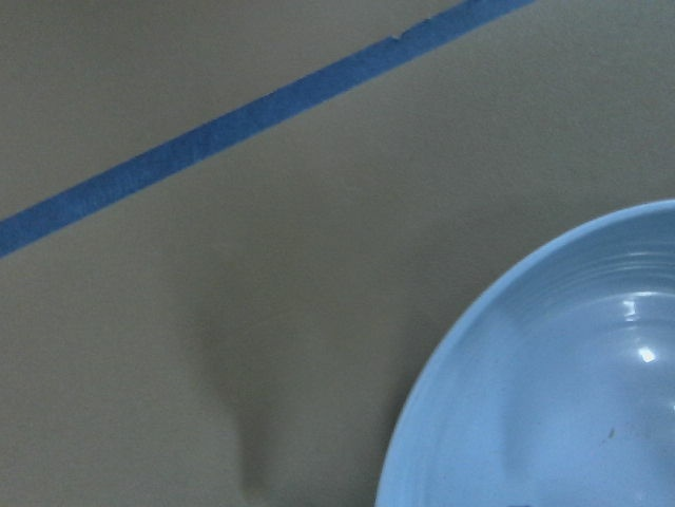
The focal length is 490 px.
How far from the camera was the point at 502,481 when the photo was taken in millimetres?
159

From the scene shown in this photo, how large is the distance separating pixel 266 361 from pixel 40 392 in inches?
2.74

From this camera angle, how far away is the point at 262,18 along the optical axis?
156 millimetres

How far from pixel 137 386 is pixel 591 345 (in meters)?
0.148

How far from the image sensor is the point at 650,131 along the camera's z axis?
0.173 metres

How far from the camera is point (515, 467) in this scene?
6.31 inches

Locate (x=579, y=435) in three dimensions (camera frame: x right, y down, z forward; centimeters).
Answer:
(8.1, 6.0, 16.4)

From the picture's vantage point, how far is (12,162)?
148 mm

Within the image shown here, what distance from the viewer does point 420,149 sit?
163 mm

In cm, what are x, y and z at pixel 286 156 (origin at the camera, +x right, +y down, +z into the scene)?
(-1.7, -3.2, 15.8)

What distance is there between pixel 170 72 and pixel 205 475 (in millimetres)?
129

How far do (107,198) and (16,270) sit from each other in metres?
0.035

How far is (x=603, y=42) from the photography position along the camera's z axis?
170mm

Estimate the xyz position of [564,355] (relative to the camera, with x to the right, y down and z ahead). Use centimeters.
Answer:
(7.5, 3.3, 16.3)

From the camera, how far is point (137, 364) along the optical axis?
0.507 ft

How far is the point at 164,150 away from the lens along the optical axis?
0.153 meters

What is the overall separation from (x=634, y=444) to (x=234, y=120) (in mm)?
171

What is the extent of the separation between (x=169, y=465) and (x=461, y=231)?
12.2 cm
